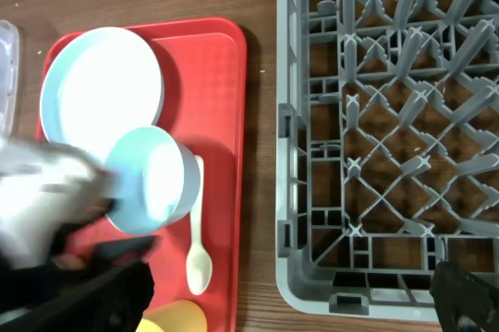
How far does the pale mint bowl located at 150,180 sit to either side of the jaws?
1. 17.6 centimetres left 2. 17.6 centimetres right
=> 1
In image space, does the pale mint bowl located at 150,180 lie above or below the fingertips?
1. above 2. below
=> 1
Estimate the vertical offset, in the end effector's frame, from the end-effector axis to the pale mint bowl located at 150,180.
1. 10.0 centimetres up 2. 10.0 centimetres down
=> 2
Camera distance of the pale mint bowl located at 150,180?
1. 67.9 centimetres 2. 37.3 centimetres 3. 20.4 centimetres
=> 2
